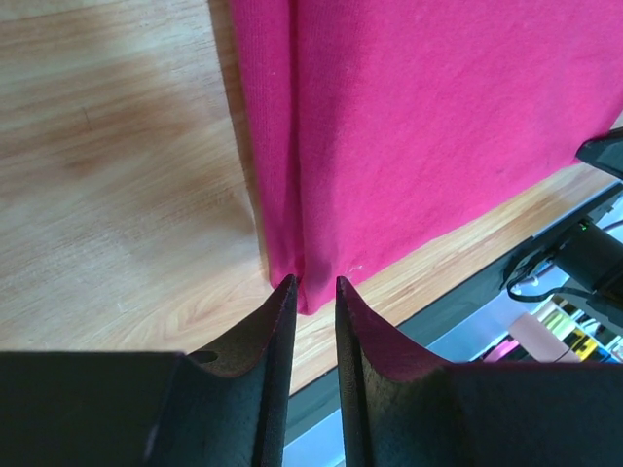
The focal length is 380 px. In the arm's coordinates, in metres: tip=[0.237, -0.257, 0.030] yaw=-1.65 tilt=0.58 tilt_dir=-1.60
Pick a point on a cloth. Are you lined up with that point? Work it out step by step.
Cloth: pixel (403, 116)
Spot straight below the gripper: (307, 278)
Offset right in the picture ≈ 0.044 m
Offset up in the picture ≈ 0.056 m
Picture right, in the arm's axes = (cos(yaw), sin(yaw)) = (cos(-1.65), sin(-1.65)) = (-0.079, -0.997)
Picture up, in the arm's axes = (-sin(yaw), cos(yaw)) = (0.997, -0.079)
Move = offset right × picture right + offset up × picture up = 0.044 × (-0.079, -0.997) + 0.056 × (0.997, -0.079) = (0.052, -0.048) m
Goal = tip + move = (0.237, -0.257) + (0.052, -0.048) = (0.289, -0.305) m
Distance to move = √(0.052² + (-0.048)²) = 0.071 m
Lined up (within 0.02 m)? 0.071 ≥ 0.02, so no
